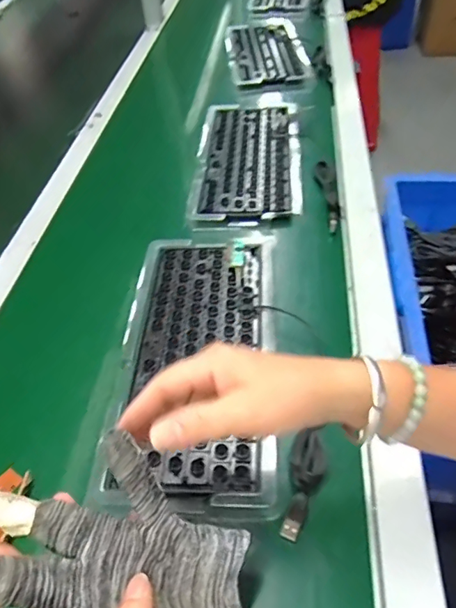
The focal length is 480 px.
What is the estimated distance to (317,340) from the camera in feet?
1.62

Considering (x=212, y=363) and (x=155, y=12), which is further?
(x=155, y=12)

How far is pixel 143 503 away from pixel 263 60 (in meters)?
0.97

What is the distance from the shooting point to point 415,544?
0.37 metres

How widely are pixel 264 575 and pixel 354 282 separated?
313mm

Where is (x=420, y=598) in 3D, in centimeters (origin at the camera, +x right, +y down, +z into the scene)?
(14.5, 22.2, 36.3)

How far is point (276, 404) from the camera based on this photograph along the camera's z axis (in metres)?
0.29

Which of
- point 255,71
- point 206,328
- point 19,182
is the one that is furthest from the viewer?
point 19,182

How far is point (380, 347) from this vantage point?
0.49m

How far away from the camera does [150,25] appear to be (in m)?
1.24

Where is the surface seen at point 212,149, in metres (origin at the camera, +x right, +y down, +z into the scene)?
(-0.024, -0.246, 0.768)

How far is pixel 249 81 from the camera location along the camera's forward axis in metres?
0.93

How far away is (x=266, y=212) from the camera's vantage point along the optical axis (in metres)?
0.64

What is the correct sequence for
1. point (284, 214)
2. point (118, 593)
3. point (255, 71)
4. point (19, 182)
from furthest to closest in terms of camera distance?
point (19, 182)
point (255, 71)
point (284, 214)
point (118, 593)

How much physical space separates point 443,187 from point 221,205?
1.101 feet

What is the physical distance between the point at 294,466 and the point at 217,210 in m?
0.37

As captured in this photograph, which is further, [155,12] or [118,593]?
[155,12]

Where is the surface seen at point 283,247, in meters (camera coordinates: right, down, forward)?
(0.069, -0.070, 0.599)

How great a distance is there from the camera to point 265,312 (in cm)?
51.4

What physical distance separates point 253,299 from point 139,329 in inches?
5.02

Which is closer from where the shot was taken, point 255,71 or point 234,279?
point 234,279

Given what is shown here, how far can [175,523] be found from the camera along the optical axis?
282 millimetres

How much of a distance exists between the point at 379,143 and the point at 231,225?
2058 millimetres
